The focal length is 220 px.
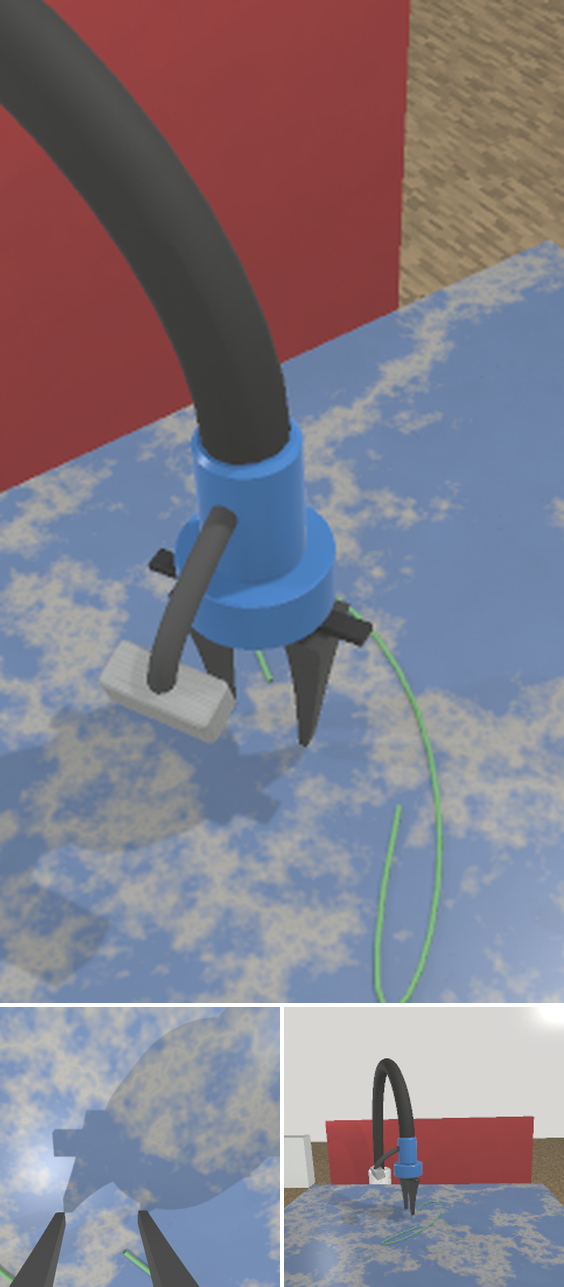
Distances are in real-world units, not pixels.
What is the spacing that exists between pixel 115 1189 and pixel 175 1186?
3.8 cm

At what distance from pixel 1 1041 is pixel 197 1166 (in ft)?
0.43

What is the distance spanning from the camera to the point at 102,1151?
12.9 cm

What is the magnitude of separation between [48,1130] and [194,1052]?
91mm

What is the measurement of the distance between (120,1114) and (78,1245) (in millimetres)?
94

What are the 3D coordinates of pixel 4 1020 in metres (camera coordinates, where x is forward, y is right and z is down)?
(0.101, -0.068, -0.064)

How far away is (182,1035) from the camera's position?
0.12 m

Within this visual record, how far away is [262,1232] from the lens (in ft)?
0.53

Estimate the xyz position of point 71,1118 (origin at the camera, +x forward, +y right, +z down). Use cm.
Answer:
(12.0, -3.9, -1.6)

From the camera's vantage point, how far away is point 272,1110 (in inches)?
5.42

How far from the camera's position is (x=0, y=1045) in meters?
0.10

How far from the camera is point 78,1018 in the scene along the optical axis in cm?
10.7

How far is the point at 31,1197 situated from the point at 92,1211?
0.04 meters

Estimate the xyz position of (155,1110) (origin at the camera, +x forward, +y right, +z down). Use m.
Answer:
(0.127, 0.008, -0.021)

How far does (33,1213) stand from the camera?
0.13 m

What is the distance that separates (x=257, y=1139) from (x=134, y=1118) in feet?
0.24

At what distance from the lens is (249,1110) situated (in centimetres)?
13.5

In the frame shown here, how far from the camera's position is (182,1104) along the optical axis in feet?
0.42
